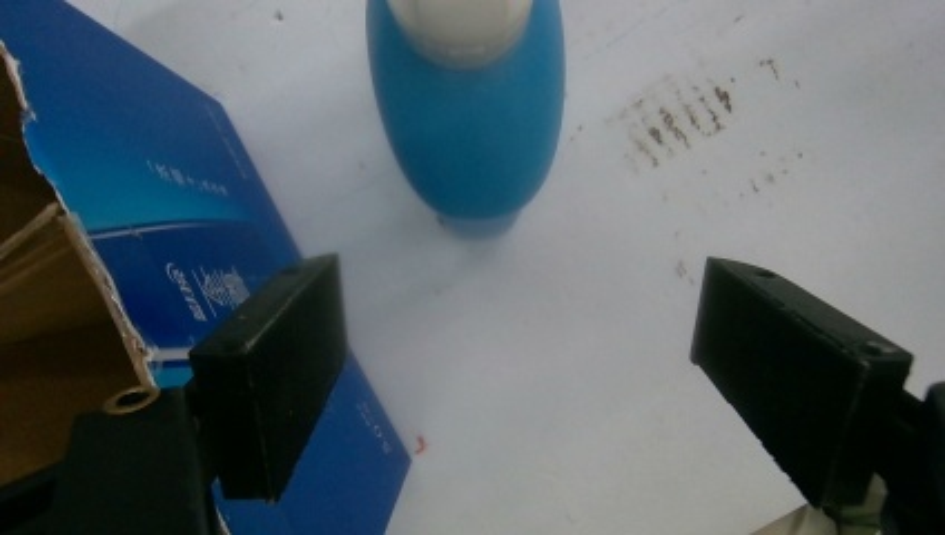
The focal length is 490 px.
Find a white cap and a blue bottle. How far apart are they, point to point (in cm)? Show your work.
White cap: pixel (460, 32), depth ≈ 10.0 cm
Blue bottle: pixel (466, 81), depth ≈ 11.0 cm
Difference in the image plane ≈ 0.6 cm
Depth difference = 11.0 - 10.0 = 1.0 cm
Total distance = sqrt(difference in the image plane^2 + depth difference^2) = sqrt(0.6^2 + 1.0^2) = 1.2 cm
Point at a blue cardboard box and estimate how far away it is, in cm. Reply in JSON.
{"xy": [145, 239], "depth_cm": 15.2}
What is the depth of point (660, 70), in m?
0.283
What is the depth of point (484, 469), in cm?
29.2
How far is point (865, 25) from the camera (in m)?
0.280
